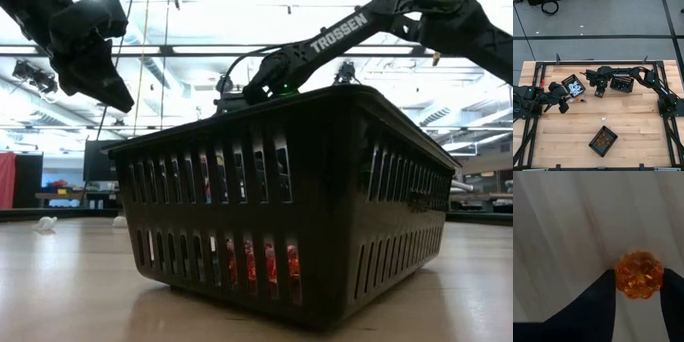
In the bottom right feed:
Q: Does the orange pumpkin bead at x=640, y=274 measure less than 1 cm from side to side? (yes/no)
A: No
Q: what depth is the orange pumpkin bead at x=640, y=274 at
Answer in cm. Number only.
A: 9.6
